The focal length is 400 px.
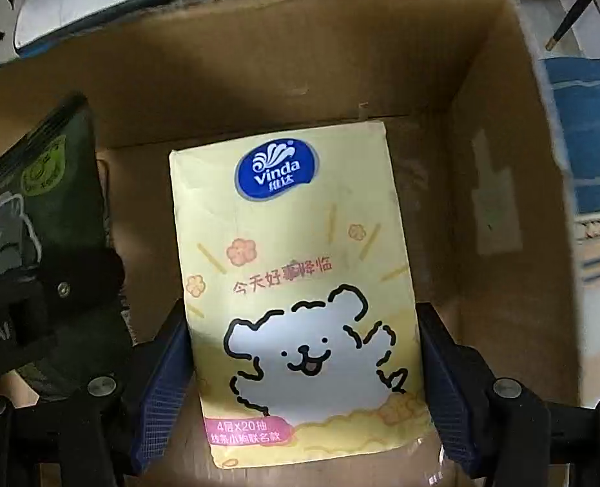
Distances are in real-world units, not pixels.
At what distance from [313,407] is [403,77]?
5.37 inches

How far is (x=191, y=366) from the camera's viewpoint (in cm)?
11.9

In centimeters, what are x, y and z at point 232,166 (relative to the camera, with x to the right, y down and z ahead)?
(-2.1, -2.3, 11.8)

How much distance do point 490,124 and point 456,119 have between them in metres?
0.04

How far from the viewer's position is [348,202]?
0.12 meters

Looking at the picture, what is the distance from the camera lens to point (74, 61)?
0.410ft

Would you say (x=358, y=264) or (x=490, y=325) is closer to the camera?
(x=358, y=264)

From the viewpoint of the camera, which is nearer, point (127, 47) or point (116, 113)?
point (127, 47)

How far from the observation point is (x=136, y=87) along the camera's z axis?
153 mm

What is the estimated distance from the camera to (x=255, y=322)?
115mm

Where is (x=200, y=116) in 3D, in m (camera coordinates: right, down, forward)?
(-0.050, -0.063, 0.189)

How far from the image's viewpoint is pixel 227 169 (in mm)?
118

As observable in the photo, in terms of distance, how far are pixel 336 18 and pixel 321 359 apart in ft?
0.36

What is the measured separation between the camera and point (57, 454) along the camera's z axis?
0.223ft

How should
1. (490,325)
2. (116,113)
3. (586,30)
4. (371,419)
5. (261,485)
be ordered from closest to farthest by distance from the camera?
(371,419) → (490,325) → (116,113) → (261,485) → (586,30)

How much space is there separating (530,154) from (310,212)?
0.07m

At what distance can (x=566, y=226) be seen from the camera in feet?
0.30

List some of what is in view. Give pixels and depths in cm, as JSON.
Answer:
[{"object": "pale yellow Vinda tissue pack", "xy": [299, 283], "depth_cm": 11.5}]
